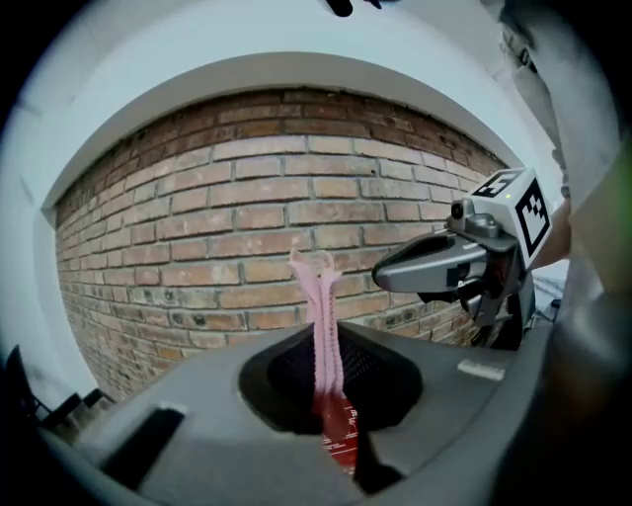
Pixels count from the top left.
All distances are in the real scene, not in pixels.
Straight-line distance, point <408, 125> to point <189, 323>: 89.4 cm.
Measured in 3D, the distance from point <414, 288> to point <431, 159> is 51.4 cm.
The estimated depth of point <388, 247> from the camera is 36.8 cm.
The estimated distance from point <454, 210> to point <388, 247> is 23.5 cm.
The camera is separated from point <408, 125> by 36.6 cm.
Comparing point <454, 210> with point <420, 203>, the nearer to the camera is point <454, 210>.
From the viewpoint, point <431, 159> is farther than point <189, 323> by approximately 8.5 cm.
